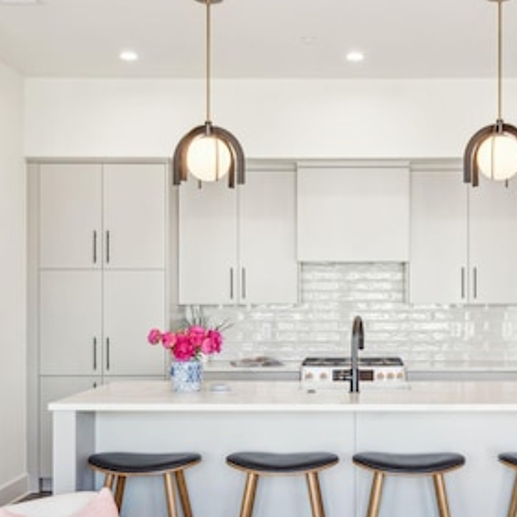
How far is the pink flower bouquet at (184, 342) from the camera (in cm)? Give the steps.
Edge pixels: (148, 343), (223, 335)
Real span ≈ 36.1 cm
Span in the image = √((223 − 148)² + (343 − 335)²) = 75 px
Focal length ≈ 840 px
Depth = focal length × real span ÷ span in the image = 840 × 36.1 ÷ 75 = 404.3 cm
